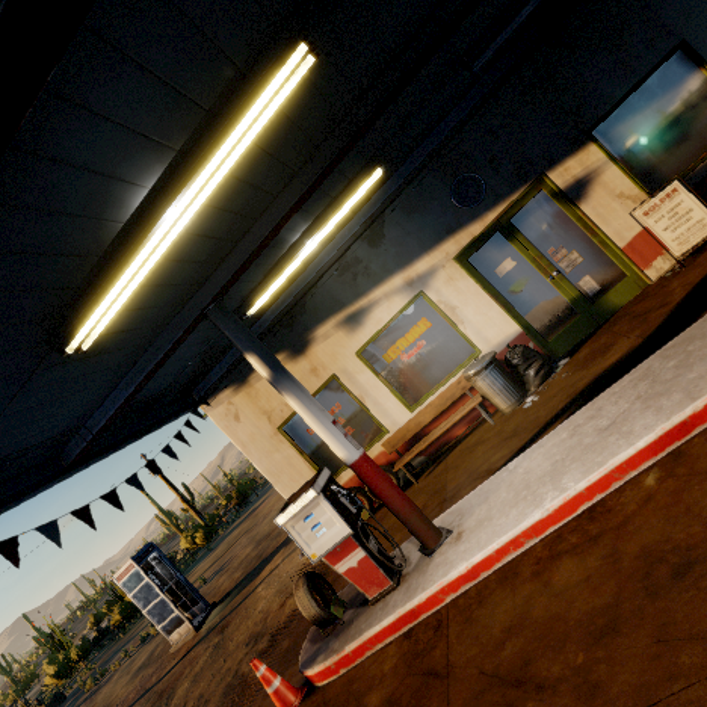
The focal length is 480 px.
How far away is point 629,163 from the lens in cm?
814

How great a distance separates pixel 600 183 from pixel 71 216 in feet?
26.3

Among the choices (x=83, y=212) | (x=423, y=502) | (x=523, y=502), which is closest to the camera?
(x=83, y=212)

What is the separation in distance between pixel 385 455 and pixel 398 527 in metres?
1.93

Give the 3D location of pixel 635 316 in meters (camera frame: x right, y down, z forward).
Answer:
(4.22, -0.55, 7.67)

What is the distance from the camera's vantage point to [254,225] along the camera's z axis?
531 cm

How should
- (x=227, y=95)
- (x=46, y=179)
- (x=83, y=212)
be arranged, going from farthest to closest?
(x=227, y=95), (x=83, y=212), (x=46, y=179)

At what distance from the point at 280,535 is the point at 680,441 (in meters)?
13.3

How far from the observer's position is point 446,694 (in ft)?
12.7

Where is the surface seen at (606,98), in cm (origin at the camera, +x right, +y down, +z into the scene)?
(392, -397, 801)

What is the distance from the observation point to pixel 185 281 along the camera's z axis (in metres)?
5.09

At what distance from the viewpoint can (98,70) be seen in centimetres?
229

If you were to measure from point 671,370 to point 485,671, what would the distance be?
337 centimetres

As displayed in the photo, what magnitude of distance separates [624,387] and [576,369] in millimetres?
2237

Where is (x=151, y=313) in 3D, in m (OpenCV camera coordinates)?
(-2.17, -0.43, 5.05)

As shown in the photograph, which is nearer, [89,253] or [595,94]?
[89,253]

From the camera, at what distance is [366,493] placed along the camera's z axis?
9.41 meters

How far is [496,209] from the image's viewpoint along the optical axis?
8528mm

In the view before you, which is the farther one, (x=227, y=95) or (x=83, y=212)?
(x=227, y=95)

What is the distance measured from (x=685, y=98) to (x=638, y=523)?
23.2 ft

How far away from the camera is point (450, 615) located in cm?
471

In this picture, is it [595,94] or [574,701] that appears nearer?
[574,701]

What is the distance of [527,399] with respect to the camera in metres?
8.17
